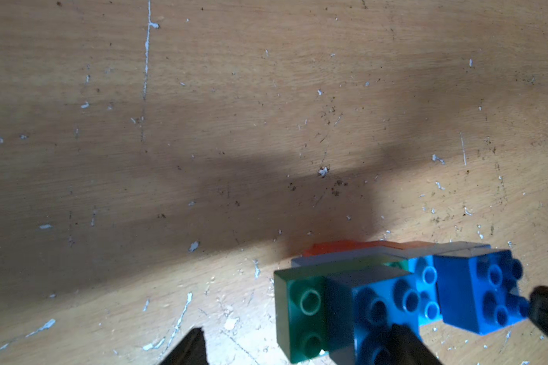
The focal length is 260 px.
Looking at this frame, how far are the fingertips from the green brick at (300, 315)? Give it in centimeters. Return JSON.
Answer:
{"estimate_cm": 0.9}
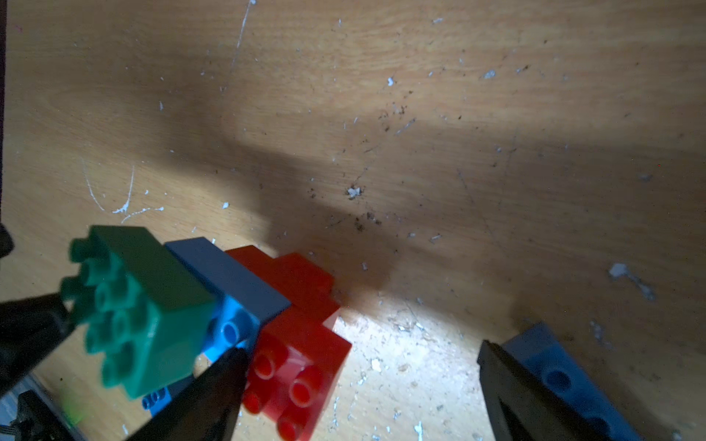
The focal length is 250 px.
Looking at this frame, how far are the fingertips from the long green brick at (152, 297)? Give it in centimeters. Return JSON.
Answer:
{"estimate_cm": 7.3}
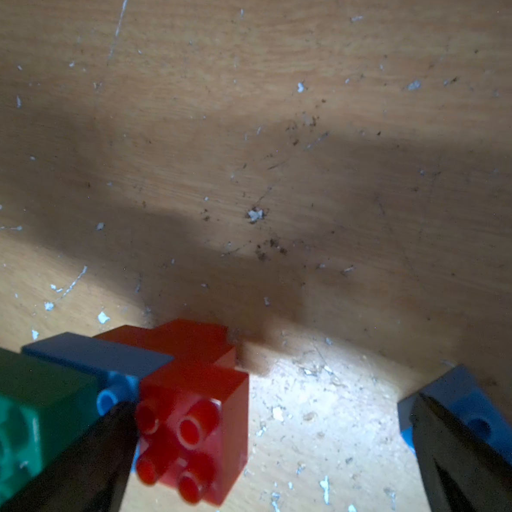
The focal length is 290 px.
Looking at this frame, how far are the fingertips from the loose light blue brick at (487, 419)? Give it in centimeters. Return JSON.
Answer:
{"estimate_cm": 6.8}
